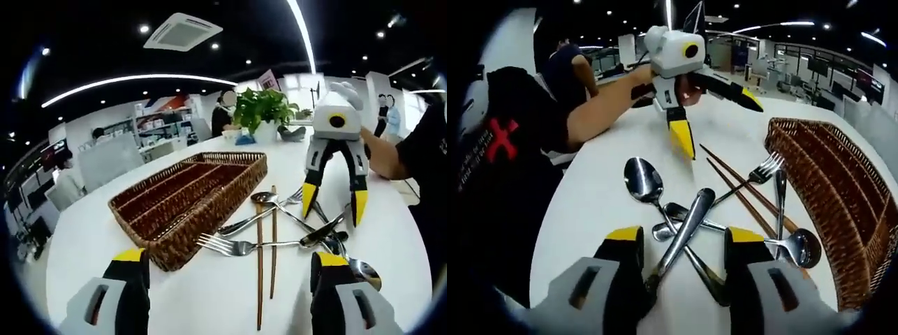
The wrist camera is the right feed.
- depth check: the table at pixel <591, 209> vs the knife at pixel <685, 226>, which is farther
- The table
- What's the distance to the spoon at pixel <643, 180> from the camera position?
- 0.174 m
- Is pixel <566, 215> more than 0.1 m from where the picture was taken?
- Yep
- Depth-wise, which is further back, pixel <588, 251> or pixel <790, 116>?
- Pixel <790, 116>
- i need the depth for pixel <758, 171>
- 0.191 m
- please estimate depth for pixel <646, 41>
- 0.152 m
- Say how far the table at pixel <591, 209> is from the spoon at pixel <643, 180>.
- 0.083 m
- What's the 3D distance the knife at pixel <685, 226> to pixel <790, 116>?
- 0.455 m
